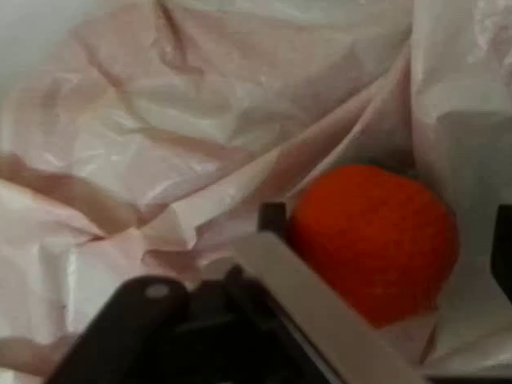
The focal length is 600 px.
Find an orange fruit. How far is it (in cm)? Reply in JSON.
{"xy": [374, 241], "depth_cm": 14.0}
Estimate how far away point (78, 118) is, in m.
0.177
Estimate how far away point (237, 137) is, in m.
0.173
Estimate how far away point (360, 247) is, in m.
0.140
